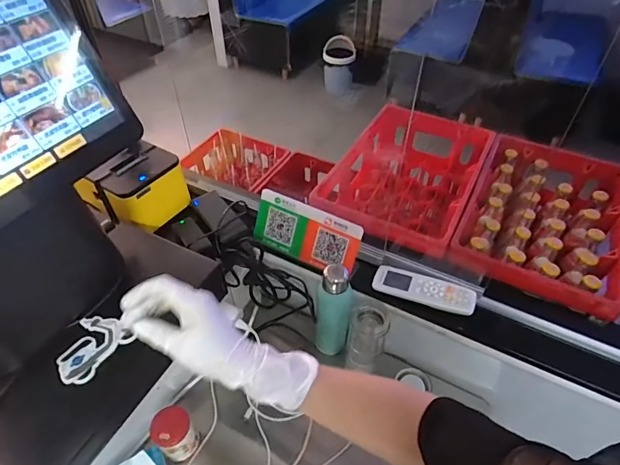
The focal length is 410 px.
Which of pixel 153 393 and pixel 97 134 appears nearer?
pixel 97 134

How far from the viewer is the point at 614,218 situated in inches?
29.21

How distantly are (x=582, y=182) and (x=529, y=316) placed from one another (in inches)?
17.04

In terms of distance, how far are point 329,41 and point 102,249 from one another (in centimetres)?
254.5

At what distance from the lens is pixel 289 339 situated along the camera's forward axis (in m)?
0.947

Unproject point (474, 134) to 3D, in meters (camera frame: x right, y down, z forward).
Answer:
(0.385, -0.231, 0.954)

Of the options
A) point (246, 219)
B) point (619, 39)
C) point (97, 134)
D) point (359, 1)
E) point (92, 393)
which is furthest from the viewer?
point (359, 1)

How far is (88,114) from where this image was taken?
45.7 centimetres

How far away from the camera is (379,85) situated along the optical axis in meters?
2.551

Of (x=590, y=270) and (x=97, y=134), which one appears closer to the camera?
(x=97, y=134)

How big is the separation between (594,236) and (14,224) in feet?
2.903

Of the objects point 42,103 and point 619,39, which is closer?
point 42,103

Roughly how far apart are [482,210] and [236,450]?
736 millimetres

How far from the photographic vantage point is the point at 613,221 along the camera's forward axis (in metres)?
0.748

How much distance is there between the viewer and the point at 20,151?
0.404 meters

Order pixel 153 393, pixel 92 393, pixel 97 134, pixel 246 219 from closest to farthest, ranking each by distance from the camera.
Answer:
pixel 97 134 < pixel 92 393 < pixel 153 393 < pixel 246 219

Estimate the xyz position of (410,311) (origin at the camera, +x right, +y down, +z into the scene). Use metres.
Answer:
(0.165, 0.130, 0.666)

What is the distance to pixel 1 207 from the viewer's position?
40.0 centimetres

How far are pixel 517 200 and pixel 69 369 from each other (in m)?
0.868

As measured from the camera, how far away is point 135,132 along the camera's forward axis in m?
0.512

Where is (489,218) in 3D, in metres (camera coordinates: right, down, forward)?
(0.370, -0.029, 0.840)

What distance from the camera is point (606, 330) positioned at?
0.613m

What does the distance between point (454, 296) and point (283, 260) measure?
30.3 centimetres
